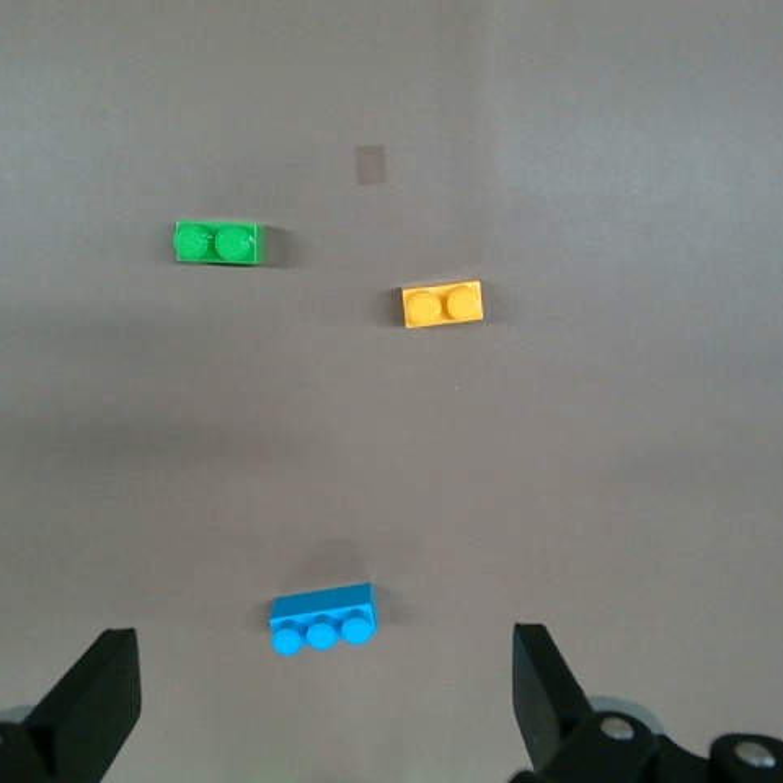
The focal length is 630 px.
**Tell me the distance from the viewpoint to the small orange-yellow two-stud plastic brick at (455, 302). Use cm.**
49.5

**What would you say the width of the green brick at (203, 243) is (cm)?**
3.1

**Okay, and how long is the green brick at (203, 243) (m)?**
0.067

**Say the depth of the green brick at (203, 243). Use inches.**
18.8

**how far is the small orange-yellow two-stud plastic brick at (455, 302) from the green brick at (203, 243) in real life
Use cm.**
19.9

